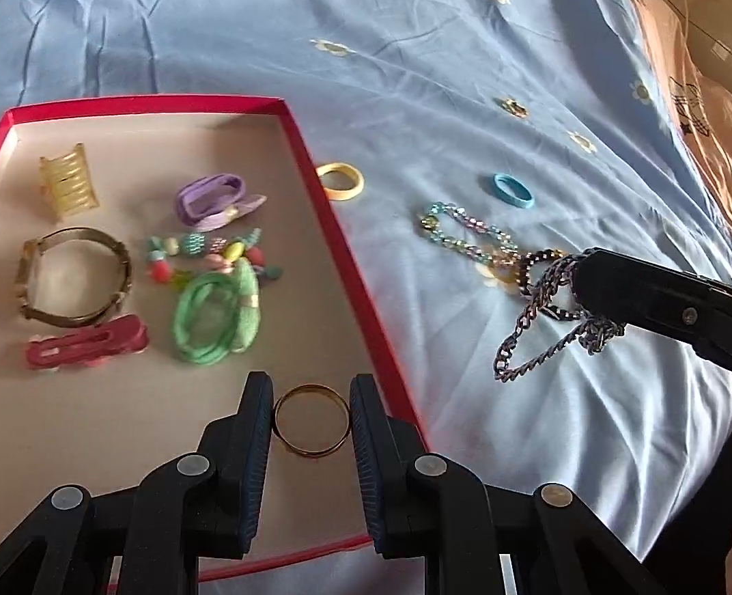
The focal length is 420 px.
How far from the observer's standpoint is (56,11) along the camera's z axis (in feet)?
0.896

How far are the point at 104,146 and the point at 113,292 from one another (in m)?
0.126

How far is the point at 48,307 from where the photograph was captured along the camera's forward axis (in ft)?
0.532

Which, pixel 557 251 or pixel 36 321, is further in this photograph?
pixel 557 251

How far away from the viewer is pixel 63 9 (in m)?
0.276

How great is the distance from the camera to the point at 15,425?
0.416 ft

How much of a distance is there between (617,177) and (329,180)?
0.375 meters

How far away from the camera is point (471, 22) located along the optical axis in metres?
0.510

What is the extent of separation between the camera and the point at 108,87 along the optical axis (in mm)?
290

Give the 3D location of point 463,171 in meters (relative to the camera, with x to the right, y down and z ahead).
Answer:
(0.082, -0.102, 0.333)

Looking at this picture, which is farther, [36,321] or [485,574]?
[36,321]

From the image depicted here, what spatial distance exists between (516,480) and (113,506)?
0.568 feet

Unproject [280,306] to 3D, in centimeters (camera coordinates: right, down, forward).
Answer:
(-4.3, 0.5, 20.8)

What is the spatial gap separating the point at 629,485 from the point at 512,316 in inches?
5.07

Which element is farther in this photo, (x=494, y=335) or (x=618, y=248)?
(x=618, y=248)

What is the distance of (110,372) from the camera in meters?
0.159

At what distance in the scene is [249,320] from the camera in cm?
18.2
